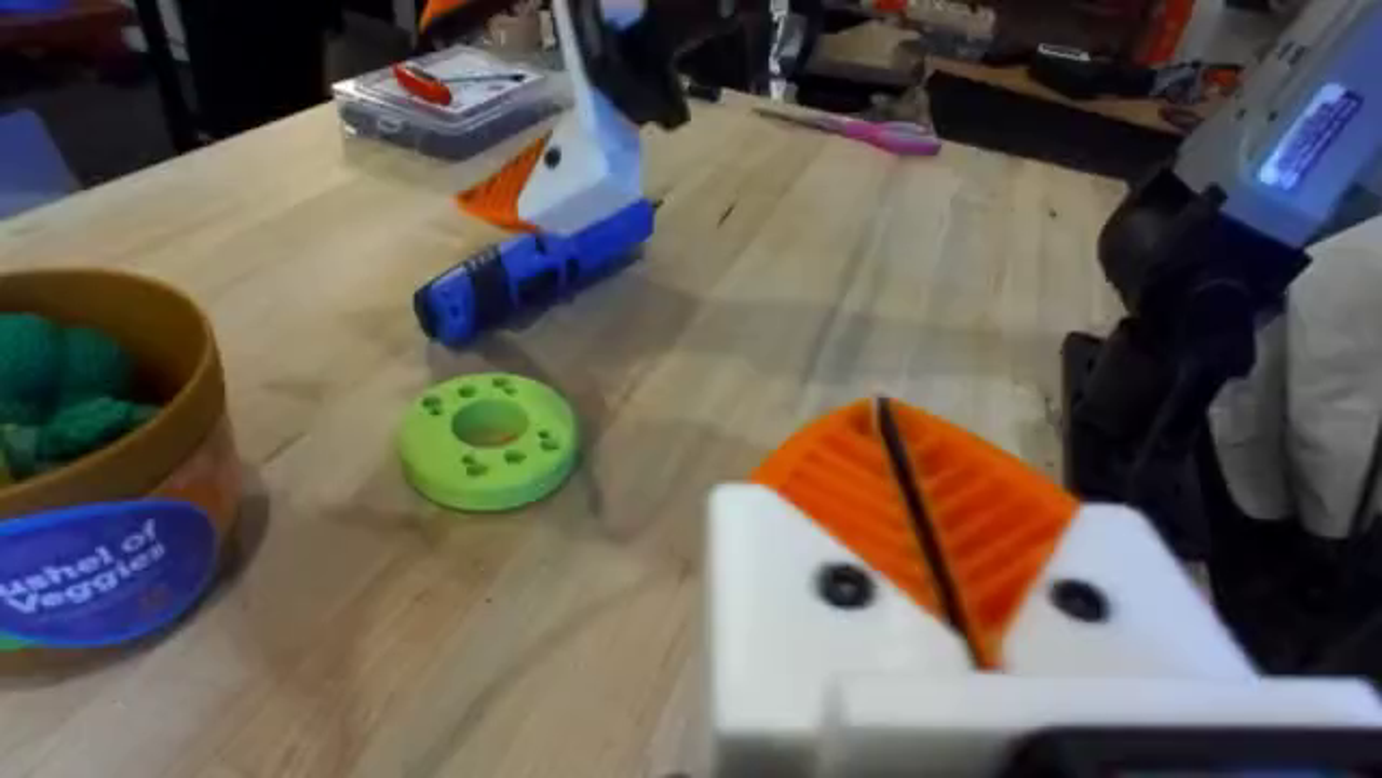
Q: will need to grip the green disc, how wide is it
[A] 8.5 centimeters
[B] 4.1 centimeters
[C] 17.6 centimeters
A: A
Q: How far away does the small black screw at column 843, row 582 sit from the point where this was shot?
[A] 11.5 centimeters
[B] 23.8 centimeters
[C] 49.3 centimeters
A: A
